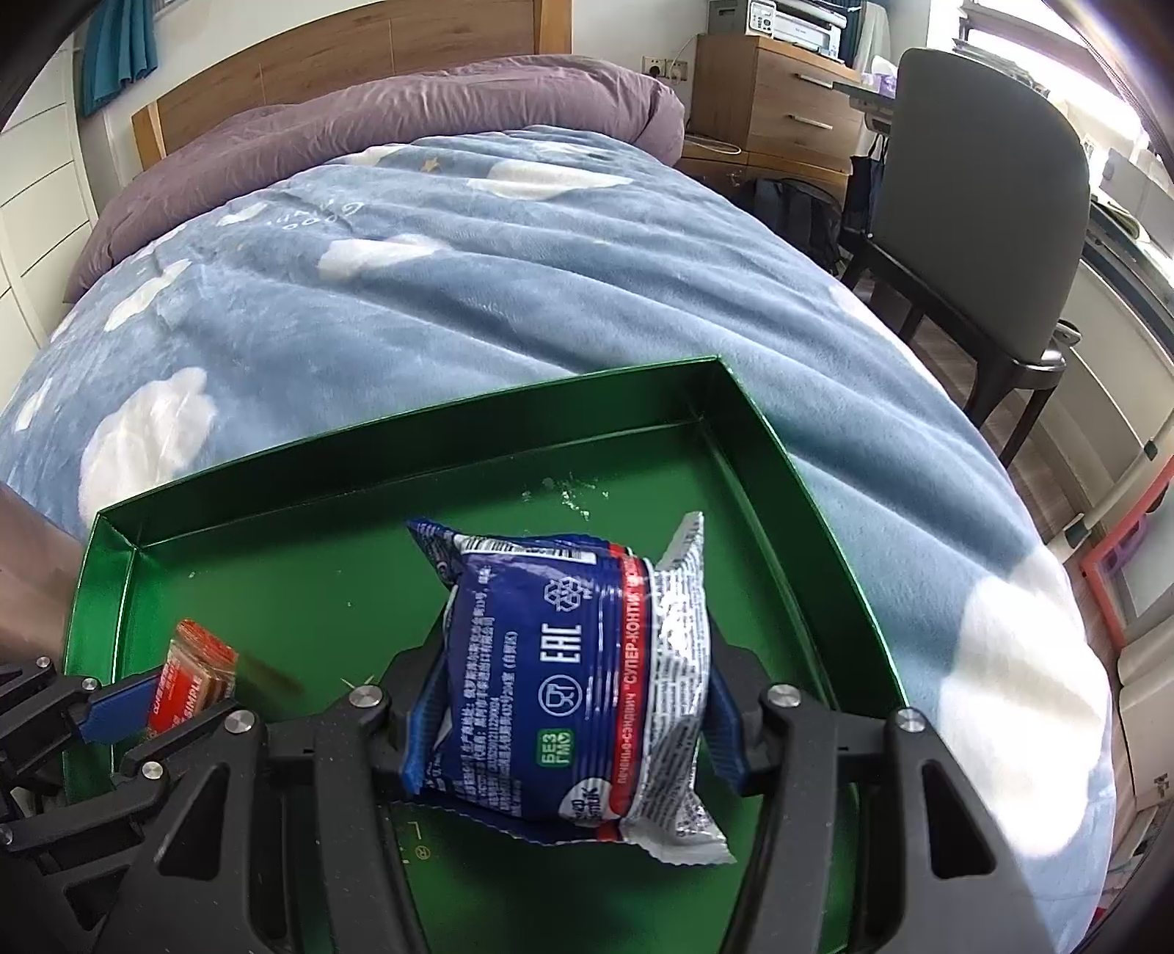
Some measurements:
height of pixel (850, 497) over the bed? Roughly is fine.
0 millimeters
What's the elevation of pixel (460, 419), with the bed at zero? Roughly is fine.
16 millimeters
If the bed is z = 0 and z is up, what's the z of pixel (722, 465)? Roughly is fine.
0 millimeters
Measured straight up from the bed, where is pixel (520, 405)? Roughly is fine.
17 millimeters
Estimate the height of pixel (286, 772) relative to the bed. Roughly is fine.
45 millimeters
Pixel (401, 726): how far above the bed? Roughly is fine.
44 millimeters
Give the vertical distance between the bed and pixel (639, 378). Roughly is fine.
22 millimeters
